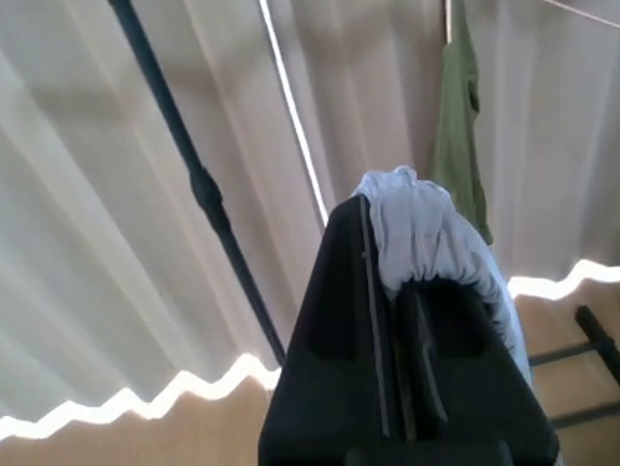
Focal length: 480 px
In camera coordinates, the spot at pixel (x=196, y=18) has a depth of 68.5 cm.
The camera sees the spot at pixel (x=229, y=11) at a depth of 68.3 cm.
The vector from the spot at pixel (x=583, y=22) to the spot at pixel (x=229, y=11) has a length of 57.4 cm.
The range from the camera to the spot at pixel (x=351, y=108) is 81.9 cm.
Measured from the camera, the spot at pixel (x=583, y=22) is 75.9 cm away.
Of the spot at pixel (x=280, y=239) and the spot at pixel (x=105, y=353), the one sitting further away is the spot at pixel (x=105, y=353).
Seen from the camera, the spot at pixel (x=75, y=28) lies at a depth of 66.7 cm.
